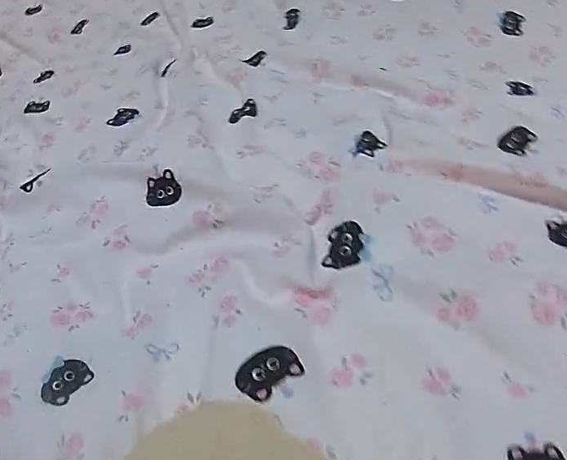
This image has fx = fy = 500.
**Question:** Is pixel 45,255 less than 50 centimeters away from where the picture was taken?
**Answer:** Yep

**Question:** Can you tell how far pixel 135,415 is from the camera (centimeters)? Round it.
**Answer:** I'd estimate 22 centimeters.

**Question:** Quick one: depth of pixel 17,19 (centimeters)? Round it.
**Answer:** About 72 centimeters.

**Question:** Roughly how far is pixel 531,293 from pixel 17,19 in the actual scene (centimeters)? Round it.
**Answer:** About 85 centimeters apart.

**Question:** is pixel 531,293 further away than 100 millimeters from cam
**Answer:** Yep

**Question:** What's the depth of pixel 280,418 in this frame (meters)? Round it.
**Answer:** Around 0.21 meters.

